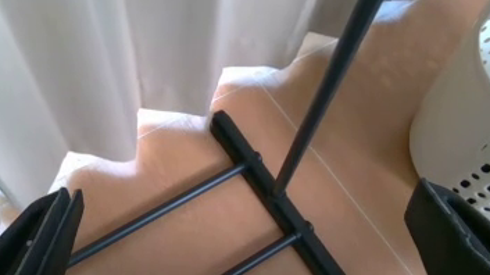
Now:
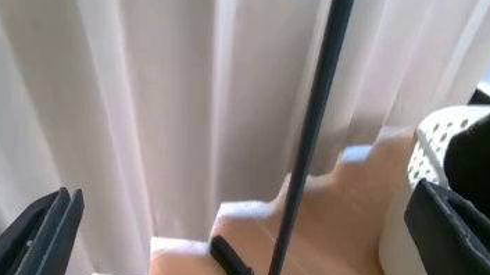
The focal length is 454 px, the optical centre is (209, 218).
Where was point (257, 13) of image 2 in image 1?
out of view
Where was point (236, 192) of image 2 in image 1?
[245, 56]
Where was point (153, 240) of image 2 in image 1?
[140, 114]
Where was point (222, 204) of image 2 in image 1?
[225, 70]
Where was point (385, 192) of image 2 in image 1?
[425, 66]
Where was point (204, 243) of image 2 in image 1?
[203, 118]
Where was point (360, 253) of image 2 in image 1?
[387, 139]
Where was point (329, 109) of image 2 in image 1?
out of view
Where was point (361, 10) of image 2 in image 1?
out of view
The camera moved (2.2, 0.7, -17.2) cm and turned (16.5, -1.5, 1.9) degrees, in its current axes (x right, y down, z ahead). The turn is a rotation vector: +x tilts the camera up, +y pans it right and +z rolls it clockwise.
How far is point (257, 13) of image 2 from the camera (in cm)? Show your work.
Match in image 1: out of view, so can't triangulate
Estimated depth ≈ 76.0 cm
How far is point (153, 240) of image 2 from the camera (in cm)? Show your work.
Match in image 1: (140, 114)
Lens distortion: small
With the camera's turn undone = (140, 114) rotated by (-16.5, 1.5, -1.9) degrees = (152, 249)
Shift in y = 249 - 240 = 9 px, too small to triangulate
Estimated depth ≈ 108.0 cm
